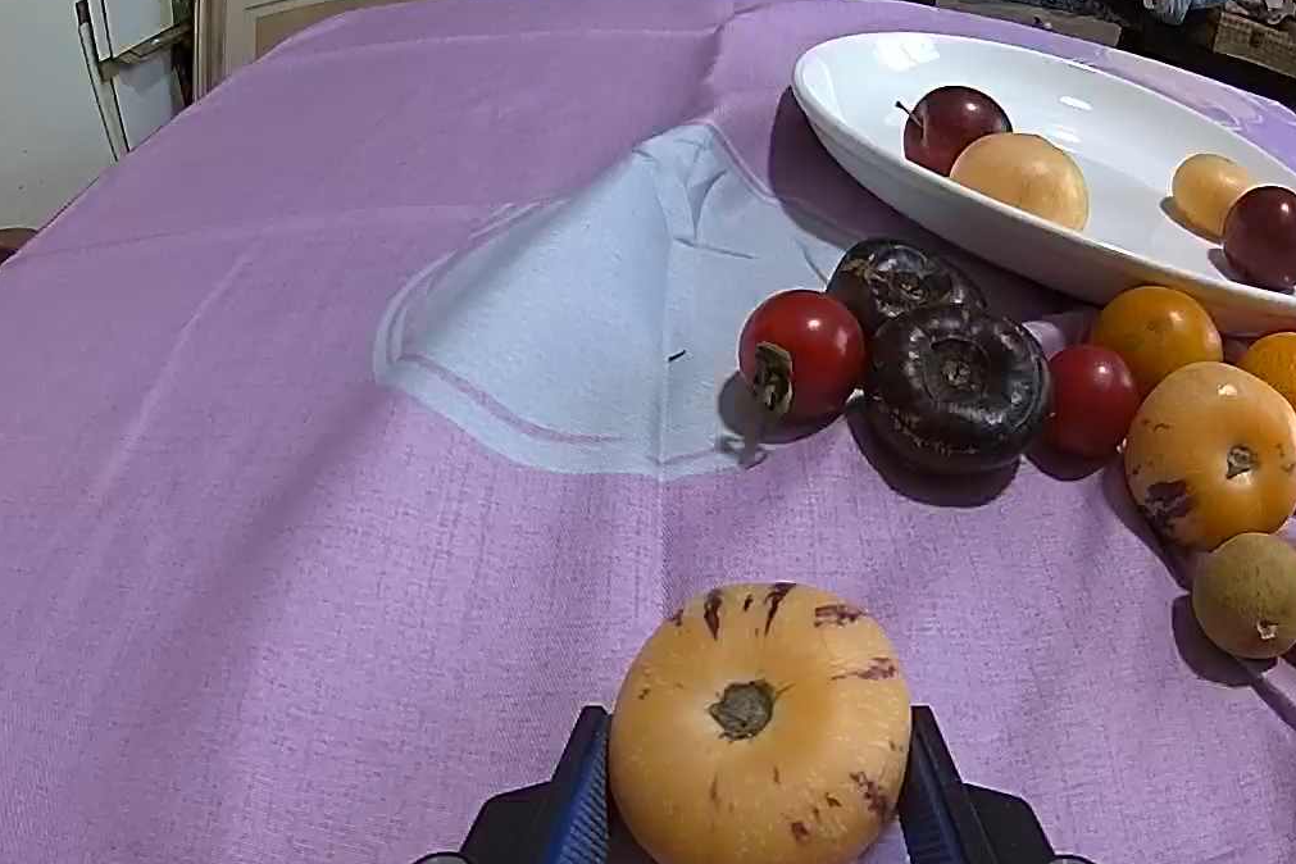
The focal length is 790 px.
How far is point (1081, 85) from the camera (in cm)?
35.3
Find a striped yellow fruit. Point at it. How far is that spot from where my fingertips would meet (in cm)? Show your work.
Where the fingertips would meet: pixel (757, 733), depth ≈ 13.1 cm
Striped yellow fruit: pixel (762, 736), depth ≈ 10.2 cm
Forward = object depth - fingertip depth = 10.2 - 13.1 = -2.9 cm
Right of the fingertips ≈ 0.1 cm
Down from the fingertips ≈ -0.7 cm
Total distance = sqrt(forward^2 + right^2 + down^2) = sqrt((-2.9)^2 + 0.1^2 + (-0.7)^2) = 3.0 cm
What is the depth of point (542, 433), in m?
0.174
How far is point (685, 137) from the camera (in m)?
0.248
